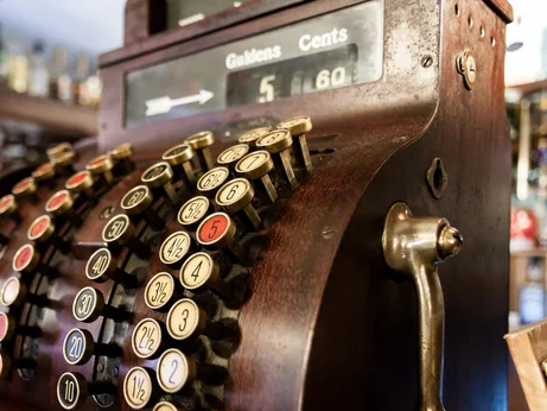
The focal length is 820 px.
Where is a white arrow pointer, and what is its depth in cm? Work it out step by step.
Pixel: (172, 102)
Opposite edges: (147, 108), (212, 94)
Span in pixels = √((212 - 147)² + (108 - 94)²) = 66 px
True span ≈ 4.6 cm
Distance = focal length × true span / span in pixels = 820 × 4.6 / 66 = 57.2 cm
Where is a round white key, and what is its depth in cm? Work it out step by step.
Pixel: (172, 371)
Opposite edges: (172, 393), (175, 348)
Span in pixels = √((175 - 172)² + (393 - 348)²) = 45 px
True span ≈ 2.0 cm
Distance = focal length × true span / span in pixels = 820 × 2.0 / 45 = 36.4 cm
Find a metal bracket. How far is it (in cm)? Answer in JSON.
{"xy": [420, 267], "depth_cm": 37.5}
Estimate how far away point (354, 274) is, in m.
0.364
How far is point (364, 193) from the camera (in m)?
0.370
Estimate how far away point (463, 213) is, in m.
0.440
